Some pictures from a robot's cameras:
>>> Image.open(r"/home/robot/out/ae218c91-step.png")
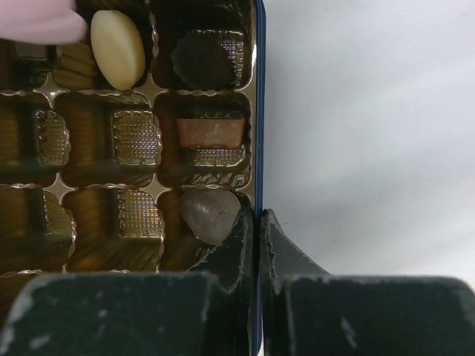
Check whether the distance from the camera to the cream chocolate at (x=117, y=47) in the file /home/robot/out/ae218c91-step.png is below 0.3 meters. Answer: Yes.
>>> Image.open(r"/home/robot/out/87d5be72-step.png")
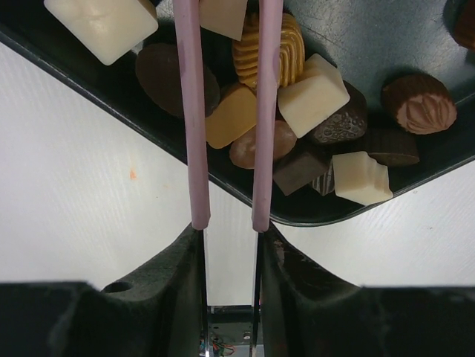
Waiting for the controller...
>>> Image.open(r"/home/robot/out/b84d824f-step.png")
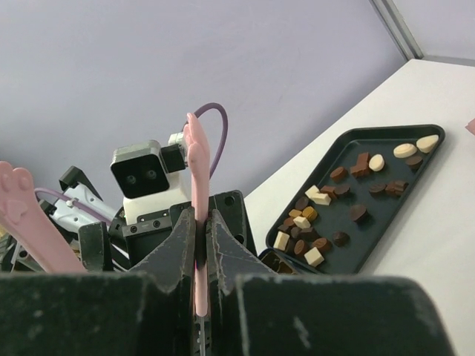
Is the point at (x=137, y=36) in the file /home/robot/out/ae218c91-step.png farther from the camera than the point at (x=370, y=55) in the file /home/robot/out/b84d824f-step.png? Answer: No.
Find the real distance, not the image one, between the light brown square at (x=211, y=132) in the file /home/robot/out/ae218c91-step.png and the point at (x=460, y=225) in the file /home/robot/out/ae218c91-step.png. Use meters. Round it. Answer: 0.18 meters.
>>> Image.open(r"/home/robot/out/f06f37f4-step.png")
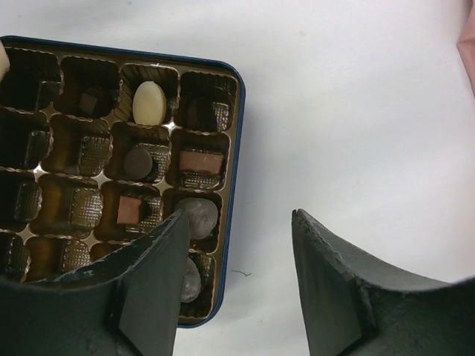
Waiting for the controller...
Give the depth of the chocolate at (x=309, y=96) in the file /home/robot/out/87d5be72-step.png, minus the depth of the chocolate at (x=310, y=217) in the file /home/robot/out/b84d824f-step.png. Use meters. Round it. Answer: -0.55 meters.
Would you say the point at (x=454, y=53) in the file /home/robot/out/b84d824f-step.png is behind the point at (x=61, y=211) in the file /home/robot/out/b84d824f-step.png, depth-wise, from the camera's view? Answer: Yes.
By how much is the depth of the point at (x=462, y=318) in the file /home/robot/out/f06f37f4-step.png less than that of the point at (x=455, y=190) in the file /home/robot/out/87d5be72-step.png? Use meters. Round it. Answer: 0.18 meters.
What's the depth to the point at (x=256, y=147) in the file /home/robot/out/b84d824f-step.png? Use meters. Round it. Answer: 0.92 meters.
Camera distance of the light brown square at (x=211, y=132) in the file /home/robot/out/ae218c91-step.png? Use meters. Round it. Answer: 0.18 meters.
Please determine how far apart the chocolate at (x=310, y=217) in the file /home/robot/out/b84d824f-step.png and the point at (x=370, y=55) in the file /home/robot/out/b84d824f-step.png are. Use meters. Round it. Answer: 0.48 meters.
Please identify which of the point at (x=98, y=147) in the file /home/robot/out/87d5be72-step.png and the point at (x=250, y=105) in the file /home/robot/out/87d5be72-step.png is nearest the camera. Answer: The point at (x=250, y=105) in the file /home/robot/out/87d5be72-step.png.
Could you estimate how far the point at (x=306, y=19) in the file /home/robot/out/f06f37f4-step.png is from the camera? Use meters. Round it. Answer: 0.30 meters.
